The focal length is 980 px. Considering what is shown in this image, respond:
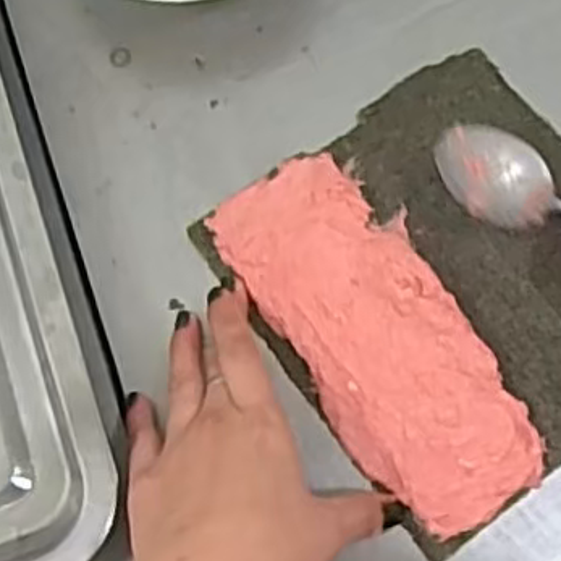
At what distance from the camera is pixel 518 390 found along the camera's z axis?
45.4 centimetres

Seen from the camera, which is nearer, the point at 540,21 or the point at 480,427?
the point at 480,427

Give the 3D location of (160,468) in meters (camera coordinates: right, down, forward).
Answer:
(-0.047, 0.074, 0.399)

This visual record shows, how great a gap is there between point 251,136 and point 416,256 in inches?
4.33

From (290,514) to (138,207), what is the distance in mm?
186

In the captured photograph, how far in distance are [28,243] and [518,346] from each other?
0.757 ft

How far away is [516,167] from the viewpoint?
0.417 m

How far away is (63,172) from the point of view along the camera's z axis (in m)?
0.502

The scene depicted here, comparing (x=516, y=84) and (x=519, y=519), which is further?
(x=516, y=84)

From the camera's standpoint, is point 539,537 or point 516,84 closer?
point 539,537

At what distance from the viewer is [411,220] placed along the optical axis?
481 mm

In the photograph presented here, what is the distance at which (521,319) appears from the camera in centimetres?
46.3

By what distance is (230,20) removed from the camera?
52.1 cm

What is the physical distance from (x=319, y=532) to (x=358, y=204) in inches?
6.42

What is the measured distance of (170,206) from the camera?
1.617ft

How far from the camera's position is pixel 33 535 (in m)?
0.459

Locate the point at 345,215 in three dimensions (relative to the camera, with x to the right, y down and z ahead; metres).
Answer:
(0.032, -0.032, 0.475)

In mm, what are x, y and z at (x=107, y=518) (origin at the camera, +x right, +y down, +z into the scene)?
(-70, 97, 412)

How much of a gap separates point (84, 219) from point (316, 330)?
13.0cm

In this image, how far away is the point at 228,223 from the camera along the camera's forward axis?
482mm

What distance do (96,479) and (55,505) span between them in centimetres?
5.8
